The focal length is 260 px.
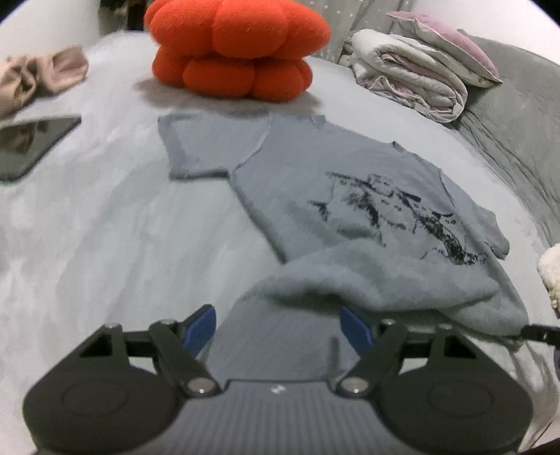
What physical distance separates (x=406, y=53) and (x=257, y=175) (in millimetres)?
935

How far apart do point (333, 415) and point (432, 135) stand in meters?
0.86

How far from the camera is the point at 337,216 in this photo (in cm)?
26.1

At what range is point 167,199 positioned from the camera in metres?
0.22

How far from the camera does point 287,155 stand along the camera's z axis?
31.4 centimetres

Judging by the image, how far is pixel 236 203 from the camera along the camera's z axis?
244 mm

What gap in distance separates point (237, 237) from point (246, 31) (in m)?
0.32

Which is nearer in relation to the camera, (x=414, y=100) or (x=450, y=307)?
(x=450, y=307)

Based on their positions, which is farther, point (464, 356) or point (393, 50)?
point (393, 50)

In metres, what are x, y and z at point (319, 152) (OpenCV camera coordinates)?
(0.053, -0.133, 0.344)

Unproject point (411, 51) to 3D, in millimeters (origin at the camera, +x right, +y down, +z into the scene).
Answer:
(498, -752, 698)

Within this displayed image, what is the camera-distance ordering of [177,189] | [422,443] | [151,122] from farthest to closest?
[151,122] > [177,189] > [422,443]

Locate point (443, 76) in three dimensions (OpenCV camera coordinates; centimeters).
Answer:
(66.1, -70.2, 73.8)

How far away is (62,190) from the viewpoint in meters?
0.20

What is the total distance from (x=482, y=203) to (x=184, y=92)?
649 millimetres

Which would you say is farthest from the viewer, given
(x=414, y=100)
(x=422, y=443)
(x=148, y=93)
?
(x=414, y=100)

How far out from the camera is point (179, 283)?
0.578ft

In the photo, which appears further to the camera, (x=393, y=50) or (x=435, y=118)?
(x=435, y=118)

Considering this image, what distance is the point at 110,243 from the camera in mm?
179

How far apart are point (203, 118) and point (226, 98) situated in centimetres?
12.0

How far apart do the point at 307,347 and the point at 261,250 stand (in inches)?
3.41

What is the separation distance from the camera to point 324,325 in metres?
0.18

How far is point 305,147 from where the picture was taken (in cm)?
34.4
